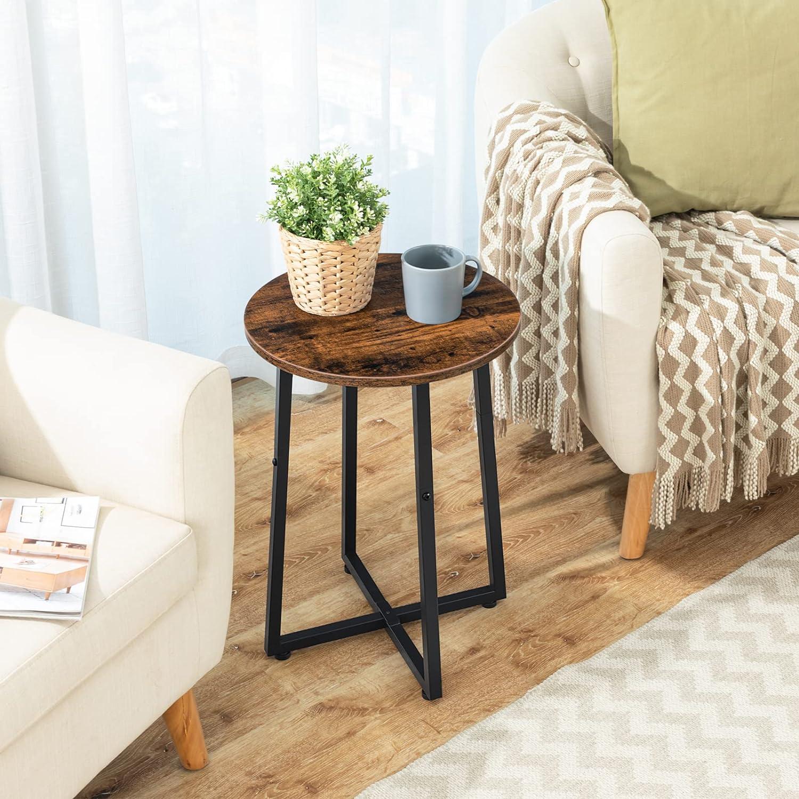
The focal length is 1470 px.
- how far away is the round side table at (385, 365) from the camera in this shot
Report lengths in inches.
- Approximately 76.7 in.
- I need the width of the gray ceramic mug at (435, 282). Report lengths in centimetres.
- About 11.2 cm across.
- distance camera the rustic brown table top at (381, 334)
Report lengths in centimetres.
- 202.5 cm from the camera.
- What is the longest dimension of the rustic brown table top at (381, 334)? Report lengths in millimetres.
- That's around 373 mm.
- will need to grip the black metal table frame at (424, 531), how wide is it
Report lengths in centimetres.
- Looks like 34.8 cm.
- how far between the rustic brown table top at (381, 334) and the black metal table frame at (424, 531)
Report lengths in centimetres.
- It comes to 28.4 cm.
